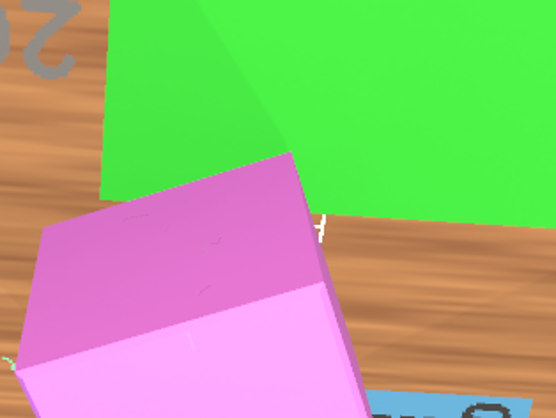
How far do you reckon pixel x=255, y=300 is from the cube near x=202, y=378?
1.3 cm
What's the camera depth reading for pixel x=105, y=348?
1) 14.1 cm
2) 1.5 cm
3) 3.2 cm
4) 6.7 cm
1
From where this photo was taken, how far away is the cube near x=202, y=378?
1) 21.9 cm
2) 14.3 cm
2
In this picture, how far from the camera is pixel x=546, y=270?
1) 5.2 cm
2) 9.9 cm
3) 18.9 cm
3
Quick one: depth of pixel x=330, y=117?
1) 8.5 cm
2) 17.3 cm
2
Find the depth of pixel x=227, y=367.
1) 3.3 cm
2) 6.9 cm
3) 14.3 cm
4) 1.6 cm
3
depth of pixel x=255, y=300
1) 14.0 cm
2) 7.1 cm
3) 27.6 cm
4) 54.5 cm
1
